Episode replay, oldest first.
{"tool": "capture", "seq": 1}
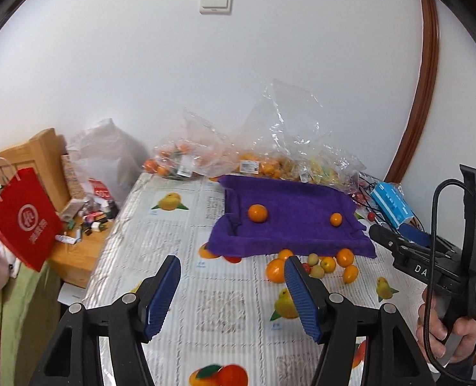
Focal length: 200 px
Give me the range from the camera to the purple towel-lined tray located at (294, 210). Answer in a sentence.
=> Looking through the camera, the purple towel-lined tray located at (294, 210) is about 47.8 centimetres away.
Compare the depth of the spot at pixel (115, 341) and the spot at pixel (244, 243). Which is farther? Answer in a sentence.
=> Of the spot at pixel (115, 341) and the spot at pixel (244, 243), the one sitting further away is the spot at pixel (244, 243).
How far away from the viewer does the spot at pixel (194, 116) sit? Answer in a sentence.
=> Seen from the camera, the spot at pixel (194, 116) lies at a depth of 41.5 centimetres.
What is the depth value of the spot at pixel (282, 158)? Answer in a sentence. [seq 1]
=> The camera is separated from the spot at pixel (282, 158) by 54.8 centimetres.
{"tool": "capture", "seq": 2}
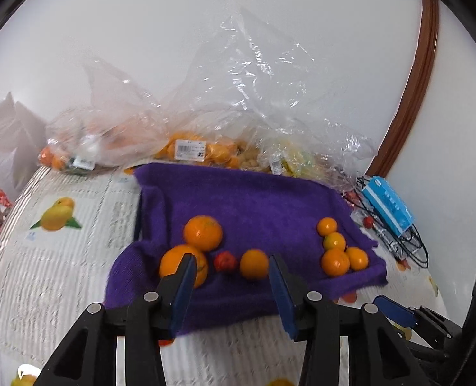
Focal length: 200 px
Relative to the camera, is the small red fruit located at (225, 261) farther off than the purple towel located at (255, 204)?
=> No
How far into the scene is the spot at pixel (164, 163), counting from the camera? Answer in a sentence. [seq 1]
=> The range from the camera to the spot at pixel (164, 163) is 48.7 centimetres.
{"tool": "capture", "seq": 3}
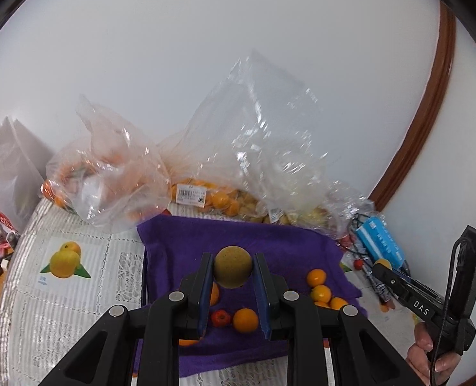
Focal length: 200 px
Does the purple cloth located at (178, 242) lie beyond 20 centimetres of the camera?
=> Yes
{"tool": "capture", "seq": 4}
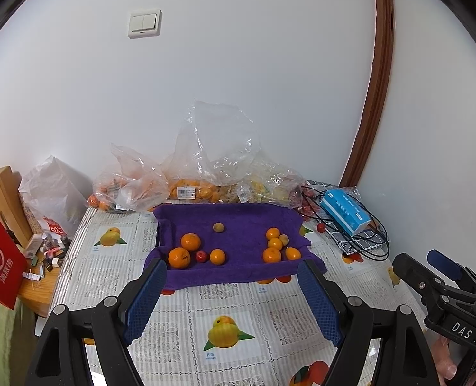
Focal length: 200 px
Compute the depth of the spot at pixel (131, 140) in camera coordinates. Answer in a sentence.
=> The spot at pixel (131, 140) is at a depth of 53.8 centimetres.
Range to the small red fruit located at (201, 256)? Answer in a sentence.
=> Seen from the camera, the small red fruit located at (201, 256) lies at a depth of 38.3 centimetres.
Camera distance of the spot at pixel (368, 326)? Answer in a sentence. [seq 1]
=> Measured from the camera, the spot at pixel (368, 326) is 5.3 centimetres away.
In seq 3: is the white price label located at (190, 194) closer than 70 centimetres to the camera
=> Yes
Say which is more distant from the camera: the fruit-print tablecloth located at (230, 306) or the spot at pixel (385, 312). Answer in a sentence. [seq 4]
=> For the fruit-print tablecloth located at (230, 306) versus the spot at pixel (385, 312), the deeper object is the fruit-print tablecloth located at (230, 306).
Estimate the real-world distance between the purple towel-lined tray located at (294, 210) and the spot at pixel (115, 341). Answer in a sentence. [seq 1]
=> The actual distance between the purple towel-lined tray located at (294, 210) and the spot at pixel (115, 341) is close to 47.2 centimetres.
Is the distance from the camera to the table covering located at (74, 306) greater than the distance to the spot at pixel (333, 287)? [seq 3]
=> No
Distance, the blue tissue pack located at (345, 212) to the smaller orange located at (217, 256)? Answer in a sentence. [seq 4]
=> The estimated distance from the smaller orange located at (217, 256) to the blue tissue pack located at (345, 212) is 38.8 centimetres.
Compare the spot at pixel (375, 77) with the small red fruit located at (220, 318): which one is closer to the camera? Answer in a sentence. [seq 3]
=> Of the small red fruit located at (220, 318) and the spot at pixel (375, 77), the one nearer the lens is the small red fruit located at (220, 318).
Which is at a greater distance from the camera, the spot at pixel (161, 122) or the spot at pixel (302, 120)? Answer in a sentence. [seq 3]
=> Comparing the spot at pixel (302, 120) and the spot at pixel (161, 122), the more distant object is the spot at pixel (161, 122).
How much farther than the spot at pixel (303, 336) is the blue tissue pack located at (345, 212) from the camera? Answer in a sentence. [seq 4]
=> Along the depth axis, the blue tissue pack located at (345, 212) lies beyond the spot at pixel (303, 336) by 24.8 centimetres.
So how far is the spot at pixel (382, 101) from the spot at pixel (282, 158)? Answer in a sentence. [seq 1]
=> The straight-line distance between the spot at pixel (382, 101) and the spot at pixel (282, 158) is 46.7 centimetres.
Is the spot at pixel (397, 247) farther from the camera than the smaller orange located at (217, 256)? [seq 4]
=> Yes
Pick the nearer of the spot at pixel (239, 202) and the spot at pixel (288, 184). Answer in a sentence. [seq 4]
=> Looking at the spot at pixel (239, 202) and the spot at pixel (288, 184), the camera sits closer to the spot at pixel (288, 184).
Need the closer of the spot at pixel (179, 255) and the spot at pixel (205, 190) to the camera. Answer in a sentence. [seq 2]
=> Between the spot at pixel (179, 255) and the spot at pixel (205, 190), the one closer to the camera is the spot at pixel (179, 255).
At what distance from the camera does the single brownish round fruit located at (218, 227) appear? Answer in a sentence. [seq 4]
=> The single brownish round fruit located at (218, 227) lies at roughly 46.6 centimetres from the camera.
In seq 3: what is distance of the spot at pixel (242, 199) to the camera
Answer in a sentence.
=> The scene depth at the spot at pixel (242, 199) is 37.6 centimetres.
